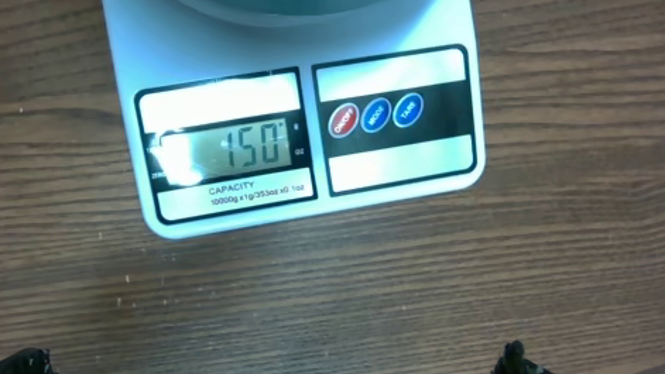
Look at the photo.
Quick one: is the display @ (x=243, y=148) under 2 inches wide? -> Yep.
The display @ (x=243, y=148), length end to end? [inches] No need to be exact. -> 2 inches.
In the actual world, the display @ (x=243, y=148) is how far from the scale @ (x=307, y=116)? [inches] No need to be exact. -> 1 inch.
